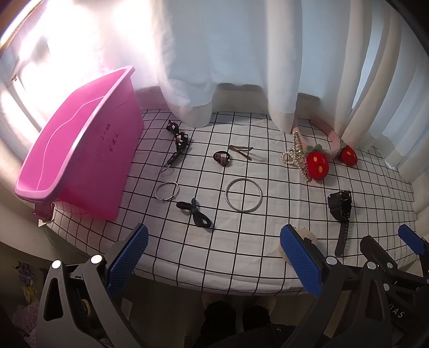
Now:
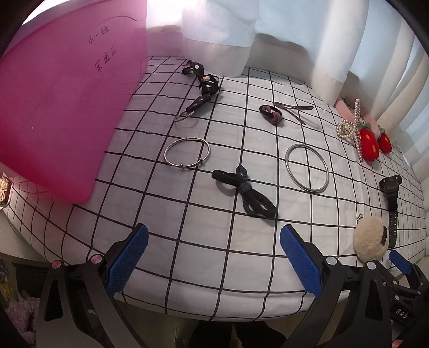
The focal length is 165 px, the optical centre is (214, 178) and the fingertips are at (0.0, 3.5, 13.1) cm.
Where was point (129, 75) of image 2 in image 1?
[131, 136]
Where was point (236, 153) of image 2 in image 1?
[194, 190]
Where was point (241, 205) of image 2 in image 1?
[193, 220]
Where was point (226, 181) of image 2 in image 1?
[182, 207]
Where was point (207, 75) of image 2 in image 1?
[179, 134]
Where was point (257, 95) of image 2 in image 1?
[216, 141]
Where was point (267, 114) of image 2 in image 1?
[217, 160]
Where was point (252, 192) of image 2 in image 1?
[197, 213]
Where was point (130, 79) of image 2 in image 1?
[132, 138]
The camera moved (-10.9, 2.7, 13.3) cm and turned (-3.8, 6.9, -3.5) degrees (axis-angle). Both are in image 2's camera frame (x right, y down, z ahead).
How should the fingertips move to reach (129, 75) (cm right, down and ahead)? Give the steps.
In image 1: (131, 136)
Lens distortion: too large to triangulate
Depth ≈ 18.7 cm
Right of the camera ≈ -12.9 cm
Down from the camera ≈ -15.4 cm
Offset = (right, down, depth) − fingertips = (-12.9, -15.4, 18.7) − (0.0, 3.5, 13.1) = (-12.9, -18.9, 5.6) cm
Would closing now pinch that exact spot? no
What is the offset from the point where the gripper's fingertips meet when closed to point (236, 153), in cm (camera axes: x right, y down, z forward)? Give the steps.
In image 1: (194, 190)
Lens distortion: small
Corrected for the turn = (194, 190) rotated by (3.8, -6.9, 3.5) degrees = (173, 177)
Disparity in x = 173 − 236 = -63 px
Pixels from centre = 173 − 214 = -41 px
Depth = (focal length × move right − pixels from centre × move ahead) ÷ disparity = (165 × (-10.9) − (-41) × 13.3) ÷ (-63) = (-1798.5 − (-545.3)) ÷ (-63) = -1253.2 ÷ (-63) = 19.9 cm
Right of the camera = (x − centre x) × depth ÷ focal length = (236 − 214) × 19.9 ÷ 165 = 2.7 cm
Down from the camera = (y − centre y) × depth ÷ focal length = (153 − 178) × 19.9 ÷ 165 = -3.0 cm
Offset = (right, down, depth) − fingertips = (2.7, -3.0, 19.9) − (0.0, 3.5, 13.1) = (2.7, -6.5, 6.8) cm
Would closing now pinch that exact spot? no
